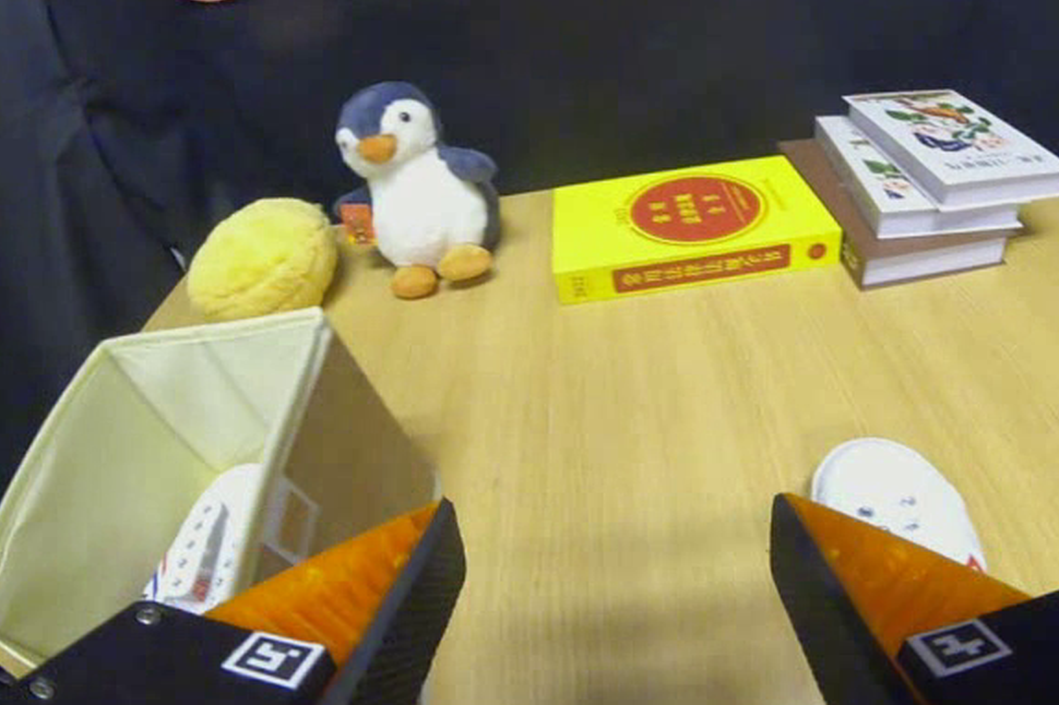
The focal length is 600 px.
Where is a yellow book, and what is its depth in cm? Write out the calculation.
Pixel: (692, 227)
Edge pixels: (553, 247), (823, 206)
Size in pixels = sqrt((823 - 553)^2 + (247 - 206)^2) = 273 px
Physical size: about 25.7 cm
Depth = focal length * physical size / size in pixels = 600 * 25.7 / 273 = 56.5 cm
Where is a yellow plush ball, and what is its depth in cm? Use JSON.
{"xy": [264, 259], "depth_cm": 52.3}
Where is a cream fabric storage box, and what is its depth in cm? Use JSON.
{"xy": [137, 445], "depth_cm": 30.6}
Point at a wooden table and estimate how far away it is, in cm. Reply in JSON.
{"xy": [683, 410], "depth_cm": 40.8}
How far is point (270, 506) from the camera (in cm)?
19.6
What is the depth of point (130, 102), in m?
0.749
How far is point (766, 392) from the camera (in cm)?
41.2
